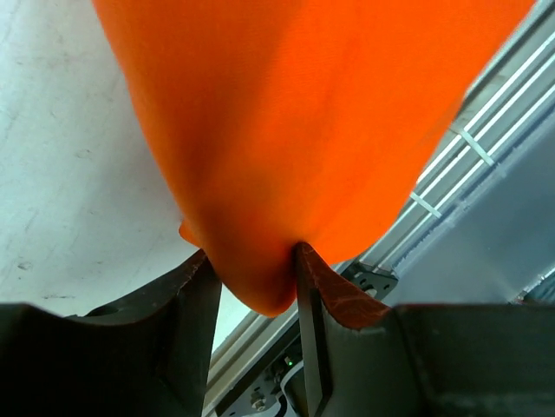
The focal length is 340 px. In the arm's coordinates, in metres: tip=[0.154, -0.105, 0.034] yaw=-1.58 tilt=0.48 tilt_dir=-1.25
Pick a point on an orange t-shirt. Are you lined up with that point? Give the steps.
Orange t-shirt: pixel (296, 116)
Going straight down, the gripper lands at: (258, 250)
Gap right in the picture: about 0.018 m
Gap up in the picture: about 0.058 m
Picture right, in the arm's axes = (cos(yaw), sin(yaw)) = (cos(-1.58), sin(-1.58)) = (-0.009, -1.000)
Picture up, in the arm's axes = (-sin(yaw), cos(yaw)) = (1.000, -0.009)
Move = gap right * picture right + gap up * picture up = 0.018 * (-0.009, -1.000) + 0.058 * (1.000, -0.009) = (0.058, -0.019) m
Goal = tip + move = (0.154, -0.105) + (0.058, -0.019) = (0.212, -0.124) m
Length of the move = sqrt(0.058^2 + (-0.019)^2) = 0.061 m
Lined up (within 0.02 m)? 0.061 >= 0.02, so no
